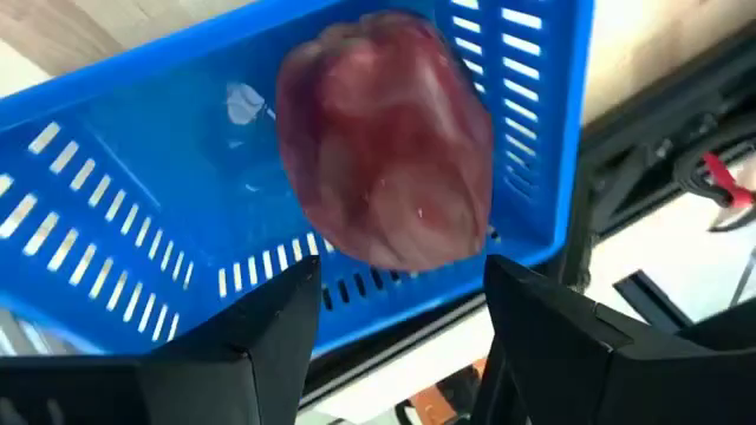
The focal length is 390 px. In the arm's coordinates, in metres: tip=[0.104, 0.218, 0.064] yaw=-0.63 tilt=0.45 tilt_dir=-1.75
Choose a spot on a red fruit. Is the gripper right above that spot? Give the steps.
Red fruit: at (390, 154)
Where the gripper would land: (368, 139)
Offset right in the image: about -0.003 m
Offset up in the image: about 0.028 m (as if seen from straight overhead; perspective puts the point's pixel below the landing spot)
Image right, in the arm's axes = (cos(yaw), sin(yaw)) = (cos(-0.63), sin(-0.63)) = (0.808, -0.589)
Image up, in the arm's axes = (-sin(yaw), cos(yaw)) = (0.589, 0.808)
Move = offset right * image right + offset up * image up = -0.003 * (0.808, -0.589) + 0.028 * (0.589, 0.808) = (0.014, 0.024) m
Goal = tip + move = (0.104, 0.218) + (0.014, 0.024) = (0.118, 0.242) m
Length of the move = sqrt(0.014^2 + 0.024^2) = 0.028 m
Lined up (within 0.02 m)? 0.028 >= 0.02, so no
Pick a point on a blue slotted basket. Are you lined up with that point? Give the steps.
Blue slotted basket: at (106, 165)
Where the gripper would land: (368, 139)
Offset right in the image: about -0.096 m
Offset up in the image: about 0.008 m (as if seen from straight overhead; perspective puts the point's pixel below the landing spot)
Image right, in the arm's axes = (cos(yaw), sin(yaw)) = (cos(-0.63), sin(-0.63)) = (0.808, -0.589)
Image up, in the arm's axes = (-sin(yaw), cos(yaw)) = (0.589, 0.808)
Move = offset right * image right + offset up * image up = -0.096 * (0.808, -0.589) + 0.008 * (0.589, 0.808) = (-0.073, 0.063) m
Goal = tip + move = (0.104, 0.218) + (-0.073, 0.063) = (0.031, 0.281) m
Length of the move = sqrt((-0.073)^2 + 0.063^2) = 0.096 m
Lined up (within 0.02 m)? 0.096 >= 0.02, so no
